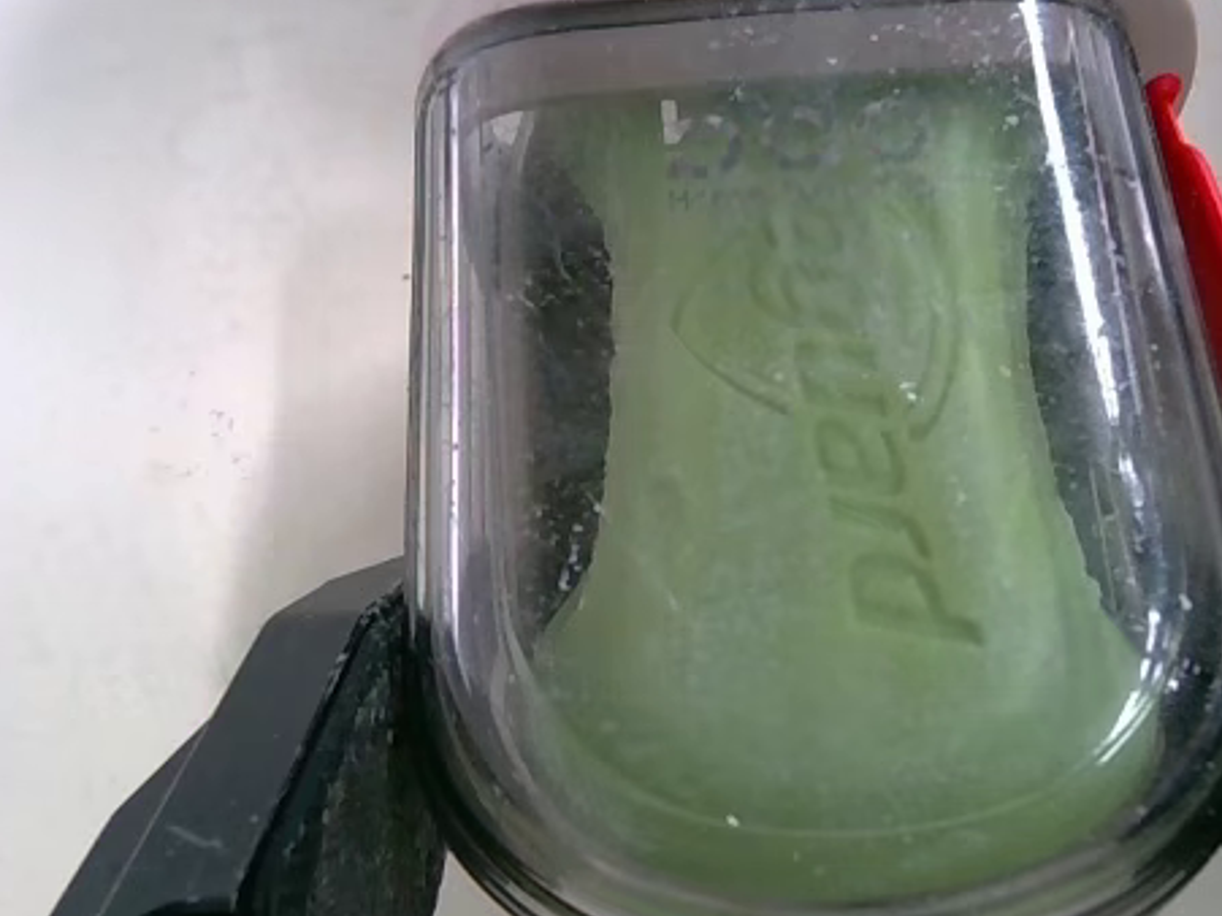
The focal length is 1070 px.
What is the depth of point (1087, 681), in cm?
7.3
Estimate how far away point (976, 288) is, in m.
0.084
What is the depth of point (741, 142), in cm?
8.9
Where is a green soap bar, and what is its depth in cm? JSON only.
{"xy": [835, 673], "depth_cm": 7.5}
